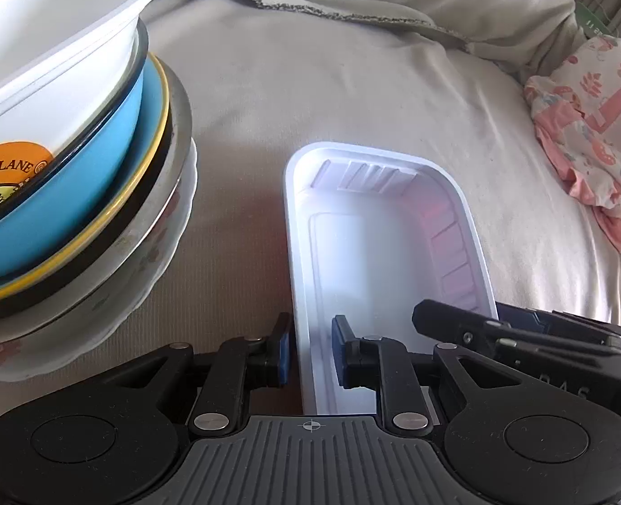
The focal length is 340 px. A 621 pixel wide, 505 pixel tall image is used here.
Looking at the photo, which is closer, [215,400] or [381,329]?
[215,400]

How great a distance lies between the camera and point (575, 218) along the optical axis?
32.7cm

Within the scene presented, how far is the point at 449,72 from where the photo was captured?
1.184 ft

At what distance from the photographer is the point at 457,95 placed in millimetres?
335

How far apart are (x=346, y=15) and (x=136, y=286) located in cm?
40.6

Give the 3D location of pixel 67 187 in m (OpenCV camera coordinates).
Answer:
(-0.066, -0.017, 0.073)

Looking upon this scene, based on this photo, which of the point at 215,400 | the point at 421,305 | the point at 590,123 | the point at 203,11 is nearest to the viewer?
the point at 215,400

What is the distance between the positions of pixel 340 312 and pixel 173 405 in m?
0.107

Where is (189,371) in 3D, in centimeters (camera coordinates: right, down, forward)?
(-3.4, 3.3, 8.6)

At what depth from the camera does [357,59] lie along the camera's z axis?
30.4 centimetres

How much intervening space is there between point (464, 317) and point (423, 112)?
22.6 centimetres

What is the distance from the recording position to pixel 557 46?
1.529 feet

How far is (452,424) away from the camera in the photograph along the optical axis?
0.058m

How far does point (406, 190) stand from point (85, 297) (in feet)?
0.577

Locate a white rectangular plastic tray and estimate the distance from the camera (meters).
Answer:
[382,255], 0.187 meters

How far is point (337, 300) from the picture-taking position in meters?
0.170

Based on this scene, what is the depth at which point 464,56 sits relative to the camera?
0.455 metres
